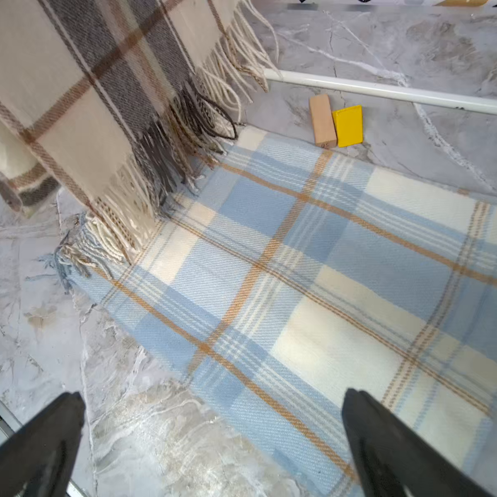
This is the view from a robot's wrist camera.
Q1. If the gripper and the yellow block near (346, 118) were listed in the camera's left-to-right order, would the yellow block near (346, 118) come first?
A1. No.

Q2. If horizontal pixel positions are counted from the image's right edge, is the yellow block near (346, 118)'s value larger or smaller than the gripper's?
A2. Smaller.

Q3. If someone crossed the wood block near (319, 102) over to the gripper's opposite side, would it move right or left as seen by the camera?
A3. Left.

